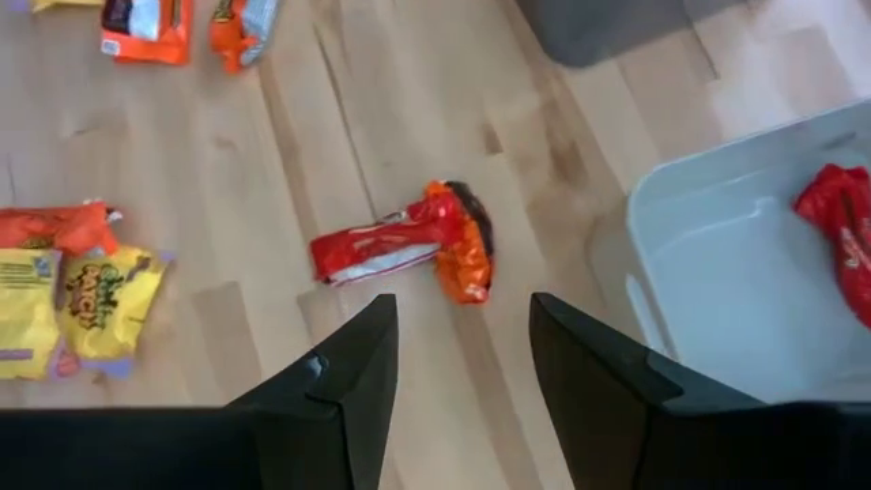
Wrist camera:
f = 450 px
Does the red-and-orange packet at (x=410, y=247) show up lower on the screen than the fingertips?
no
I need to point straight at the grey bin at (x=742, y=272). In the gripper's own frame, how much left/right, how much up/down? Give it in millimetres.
165 to the right, 49 down
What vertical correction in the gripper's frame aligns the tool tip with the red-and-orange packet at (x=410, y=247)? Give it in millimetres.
31 down
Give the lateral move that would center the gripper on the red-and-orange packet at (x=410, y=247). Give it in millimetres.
23 to the left
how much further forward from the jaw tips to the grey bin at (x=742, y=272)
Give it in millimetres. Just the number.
133
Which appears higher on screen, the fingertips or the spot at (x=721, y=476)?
the fingertips
